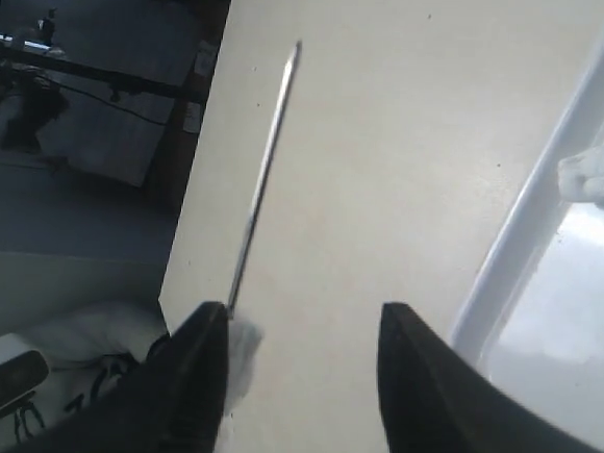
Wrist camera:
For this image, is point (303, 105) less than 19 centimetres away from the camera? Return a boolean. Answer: false
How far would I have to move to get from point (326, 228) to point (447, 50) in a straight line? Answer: ~15.4 centimetres
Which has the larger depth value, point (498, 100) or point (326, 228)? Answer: point (326, 228)
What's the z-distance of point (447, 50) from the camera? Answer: ~29.0 centimetres
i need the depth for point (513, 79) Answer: ~24.5 centimetres
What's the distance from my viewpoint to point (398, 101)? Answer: ~32.5 centimetres
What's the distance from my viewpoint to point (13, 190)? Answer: ~166.9 centimetres
